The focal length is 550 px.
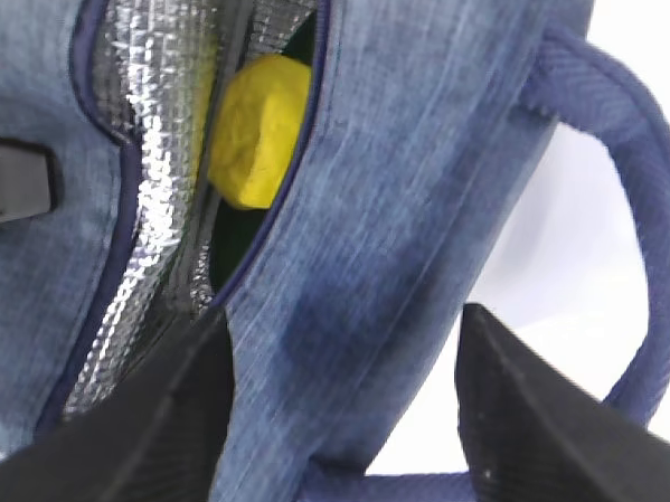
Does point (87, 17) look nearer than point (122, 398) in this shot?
No

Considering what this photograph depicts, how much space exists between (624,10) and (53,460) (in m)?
0.26

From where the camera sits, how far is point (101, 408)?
0.08m

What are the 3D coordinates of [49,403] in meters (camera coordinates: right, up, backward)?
(-0.092, -0.049, -0.182)

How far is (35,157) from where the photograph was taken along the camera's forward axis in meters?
0.18

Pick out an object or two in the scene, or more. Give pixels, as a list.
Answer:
- lunch bag (432,148)

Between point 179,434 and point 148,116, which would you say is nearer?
point 179,434

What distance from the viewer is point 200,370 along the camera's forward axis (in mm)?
99

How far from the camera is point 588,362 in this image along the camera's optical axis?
0.24 m

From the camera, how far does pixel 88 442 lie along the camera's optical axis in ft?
0.24

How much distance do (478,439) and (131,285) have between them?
137 millimetres

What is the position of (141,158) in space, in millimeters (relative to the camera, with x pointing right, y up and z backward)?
(-65, 31, -185)

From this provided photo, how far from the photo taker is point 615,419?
7.7 centimetres

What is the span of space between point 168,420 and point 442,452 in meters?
0.23

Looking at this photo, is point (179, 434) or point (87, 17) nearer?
point (179, 434)

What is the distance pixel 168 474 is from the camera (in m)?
0.08

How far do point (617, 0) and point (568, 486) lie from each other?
0.770 feet

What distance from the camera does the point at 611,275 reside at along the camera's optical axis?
0.23m
